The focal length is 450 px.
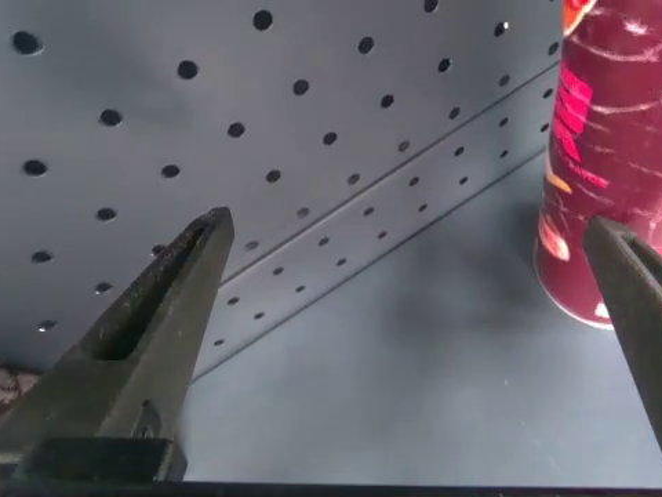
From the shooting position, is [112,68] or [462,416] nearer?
[112,68]

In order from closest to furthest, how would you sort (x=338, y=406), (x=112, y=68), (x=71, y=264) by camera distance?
(x=112, y=68)
(x=71, y=264)
(x=338, y=406)

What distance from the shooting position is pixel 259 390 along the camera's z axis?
23.3cm

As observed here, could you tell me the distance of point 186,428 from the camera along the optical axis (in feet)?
0.778

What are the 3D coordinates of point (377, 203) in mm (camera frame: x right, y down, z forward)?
(22, -21, 213)

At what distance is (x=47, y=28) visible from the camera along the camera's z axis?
113 mm

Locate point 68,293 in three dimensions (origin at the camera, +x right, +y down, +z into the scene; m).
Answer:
(-0.093, 0.016, 0.172)

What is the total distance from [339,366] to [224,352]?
0.202 ft

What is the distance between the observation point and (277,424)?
22.1 centimetres

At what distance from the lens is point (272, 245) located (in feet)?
0.665

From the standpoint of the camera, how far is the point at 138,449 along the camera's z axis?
0.216ft

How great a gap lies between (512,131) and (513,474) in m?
0.152

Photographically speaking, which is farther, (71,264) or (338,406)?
(338,406)

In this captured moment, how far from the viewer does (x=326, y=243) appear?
21.8 centimetres

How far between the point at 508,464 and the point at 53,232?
0.185 m

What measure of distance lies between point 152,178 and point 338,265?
0.342ft

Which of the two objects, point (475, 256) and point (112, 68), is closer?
point (112, 68)

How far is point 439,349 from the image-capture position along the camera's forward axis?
0.689ft

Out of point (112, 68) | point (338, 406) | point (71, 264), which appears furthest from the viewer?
point (338, 406)

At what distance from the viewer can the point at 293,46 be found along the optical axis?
14.0 centimetres

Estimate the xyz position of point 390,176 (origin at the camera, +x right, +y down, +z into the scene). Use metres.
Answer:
(0.027, -0.032, 0.203)

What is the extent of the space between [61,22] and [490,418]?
195mm

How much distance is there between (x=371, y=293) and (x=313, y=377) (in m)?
0.050
